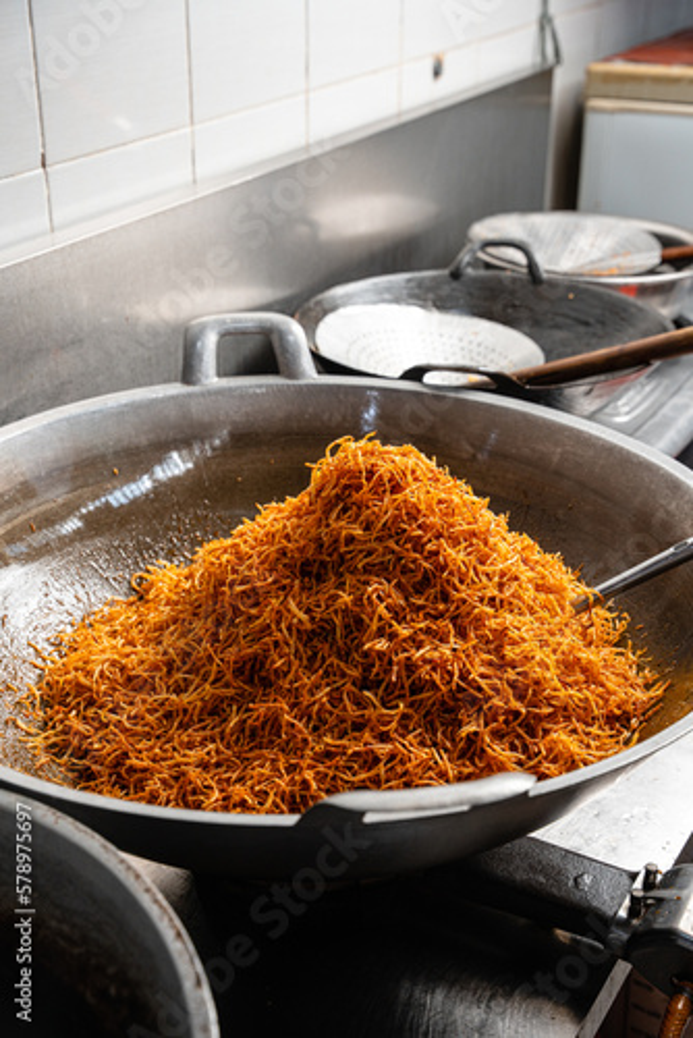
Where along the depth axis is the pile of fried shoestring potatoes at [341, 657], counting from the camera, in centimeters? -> 146.9 centimeters
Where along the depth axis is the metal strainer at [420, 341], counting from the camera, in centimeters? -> 208.5 centimeters
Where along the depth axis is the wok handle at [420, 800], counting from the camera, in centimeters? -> 122.3 centimeters
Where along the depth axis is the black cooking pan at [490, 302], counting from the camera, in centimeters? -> 226.8 centimeters
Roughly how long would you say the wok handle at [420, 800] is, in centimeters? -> 18.1 centimeters
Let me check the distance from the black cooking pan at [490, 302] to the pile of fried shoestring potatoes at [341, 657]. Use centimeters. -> 93.5 centimeters
